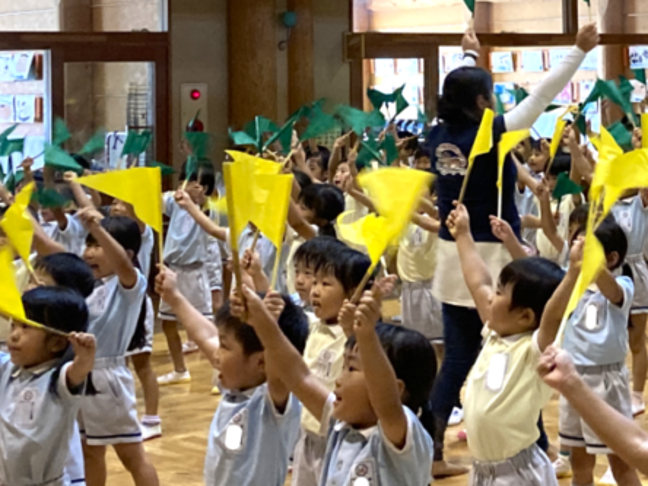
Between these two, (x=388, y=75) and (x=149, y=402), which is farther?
(x=388, y=75)

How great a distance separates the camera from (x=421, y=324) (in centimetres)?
751

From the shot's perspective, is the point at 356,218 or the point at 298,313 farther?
the point at 356,218

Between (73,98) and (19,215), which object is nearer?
(19,215)

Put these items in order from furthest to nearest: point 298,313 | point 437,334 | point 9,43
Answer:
1. point 9,43
2. point 437,334
3. point 298,313

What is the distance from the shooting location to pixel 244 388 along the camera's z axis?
3.53m

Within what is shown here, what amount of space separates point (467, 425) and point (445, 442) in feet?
9.19

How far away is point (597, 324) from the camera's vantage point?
519cm

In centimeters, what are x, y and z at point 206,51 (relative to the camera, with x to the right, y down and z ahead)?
(-86, -141, 1066)

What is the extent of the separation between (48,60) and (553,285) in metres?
6.99

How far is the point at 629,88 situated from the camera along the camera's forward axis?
7915mm

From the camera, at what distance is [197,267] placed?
8660mm

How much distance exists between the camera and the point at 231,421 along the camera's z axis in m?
3.53

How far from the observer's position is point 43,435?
3.91 metres

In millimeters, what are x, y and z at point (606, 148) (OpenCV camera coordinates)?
(884, -297, 4499)

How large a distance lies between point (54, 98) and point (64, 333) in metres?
6.69

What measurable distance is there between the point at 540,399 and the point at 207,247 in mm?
4968

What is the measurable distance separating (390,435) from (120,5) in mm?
7882

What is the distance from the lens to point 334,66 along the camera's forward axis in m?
11.1

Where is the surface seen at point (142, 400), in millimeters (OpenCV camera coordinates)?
(-1001, 870, 7976)

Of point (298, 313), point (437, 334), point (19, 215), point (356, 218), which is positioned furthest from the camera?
point (437, 334)

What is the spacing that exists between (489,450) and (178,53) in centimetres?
714

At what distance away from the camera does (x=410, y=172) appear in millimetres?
3006
